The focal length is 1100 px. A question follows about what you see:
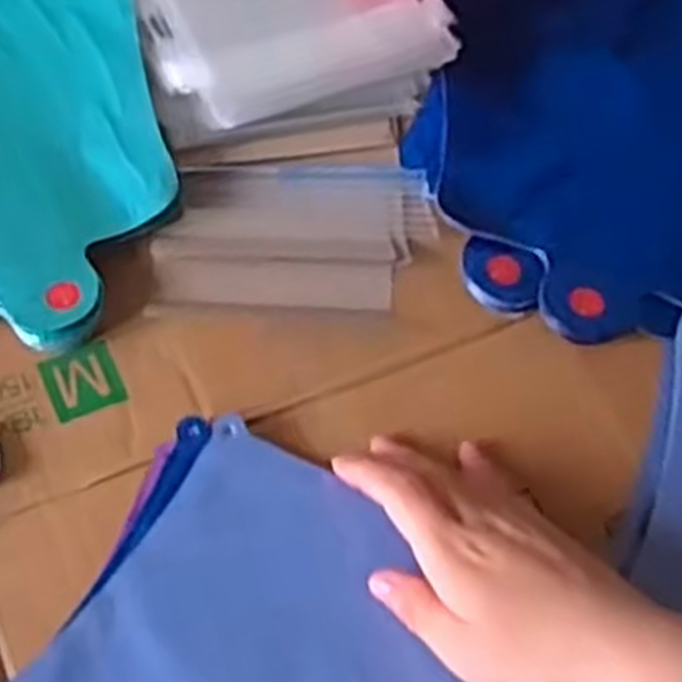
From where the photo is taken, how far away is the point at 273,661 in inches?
17.43

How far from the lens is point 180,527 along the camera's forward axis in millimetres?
460

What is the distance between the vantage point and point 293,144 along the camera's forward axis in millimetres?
570

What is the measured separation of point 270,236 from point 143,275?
0.066 metres

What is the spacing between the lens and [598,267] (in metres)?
0.547

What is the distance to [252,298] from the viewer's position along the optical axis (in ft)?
1.724

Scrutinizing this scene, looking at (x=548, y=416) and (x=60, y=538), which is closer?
(x=60, y=538)

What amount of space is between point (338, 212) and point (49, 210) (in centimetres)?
14.0

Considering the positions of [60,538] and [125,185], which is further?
[125,185]

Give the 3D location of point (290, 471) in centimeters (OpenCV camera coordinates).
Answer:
(-2.2, 5.6, 47.5)

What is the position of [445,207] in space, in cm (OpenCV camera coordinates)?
(4.9, -6.4, 55.7)

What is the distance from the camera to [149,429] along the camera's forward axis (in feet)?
1.593

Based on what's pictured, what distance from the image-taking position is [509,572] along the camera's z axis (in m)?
0.420

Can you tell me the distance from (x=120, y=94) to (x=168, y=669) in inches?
11.22

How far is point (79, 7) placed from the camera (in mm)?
583

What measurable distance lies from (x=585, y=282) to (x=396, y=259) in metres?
0.088

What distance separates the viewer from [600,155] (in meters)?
0.593

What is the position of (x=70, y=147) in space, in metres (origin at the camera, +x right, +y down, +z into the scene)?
(-0.133, -0.095, 0.543)

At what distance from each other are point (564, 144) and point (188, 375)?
23.8cm

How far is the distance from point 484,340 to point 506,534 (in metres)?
0.120
